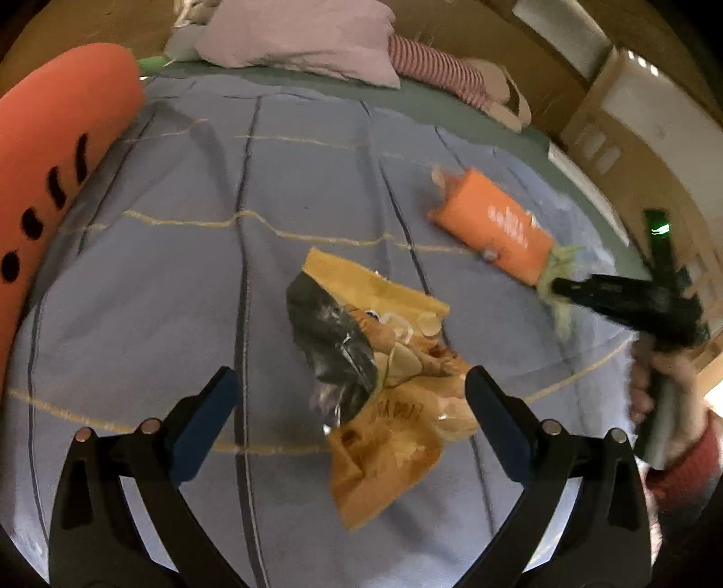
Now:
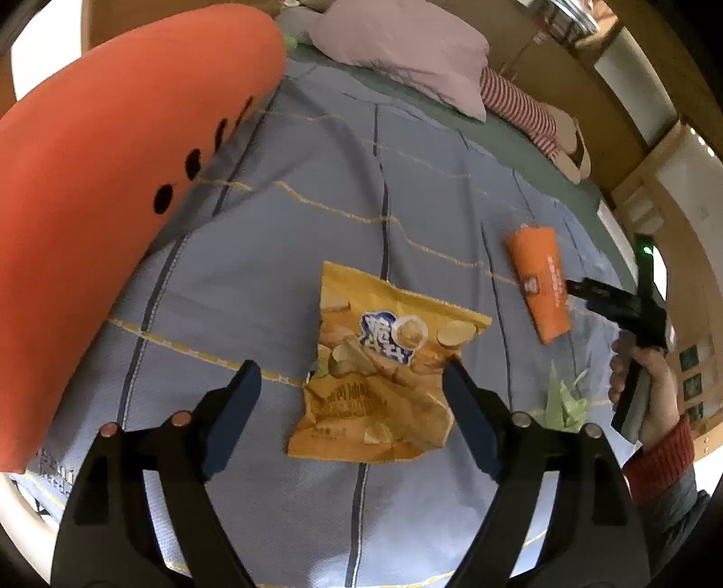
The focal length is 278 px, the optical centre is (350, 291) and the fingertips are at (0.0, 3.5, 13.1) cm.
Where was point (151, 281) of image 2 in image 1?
[26, 348]
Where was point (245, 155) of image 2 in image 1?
[109, 190]
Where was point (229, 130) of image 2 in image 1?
[67, 175]
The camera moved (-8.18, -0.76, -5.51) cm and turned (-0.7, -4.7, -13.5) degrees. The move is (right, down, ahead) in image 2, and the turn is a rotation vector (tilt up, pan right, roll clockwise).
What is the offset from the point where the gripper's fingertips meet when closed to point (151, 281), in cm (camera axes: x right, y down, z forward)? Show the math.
Match in image 1: (26, 348)
Lens distortion: too large to triangulate
Depth by eye ≈ 15.8 cm
Right of the camera ≈ -14.0 cm
Down from the camera ≈ -0.7 cm
Offset = (right, down, depth) − fingertips = (-14.0, -0.7, 15.8) − (0.0, 3.5, 13.1) = (-14.0, -4.2, 2.7) cm
Is that point where the fingertips would close? no
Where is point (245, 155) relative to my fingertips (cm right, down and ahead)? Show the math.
Match in image 1: (109, 190)
Lens distortion: too large to triangulate
Depth by eye ≈ 24.6 cm
Right of the camera ≈ -10.8 cm
Down from the camera ≈ -14.0 cm
Offset = (right, down, depth) − fingertips = (-10.8, -14.0, 24.6) − (0.0, 3.5, 13.1) = (-10.8, -17.5, 11.5) cm
Is that point where the fingertips would close? no
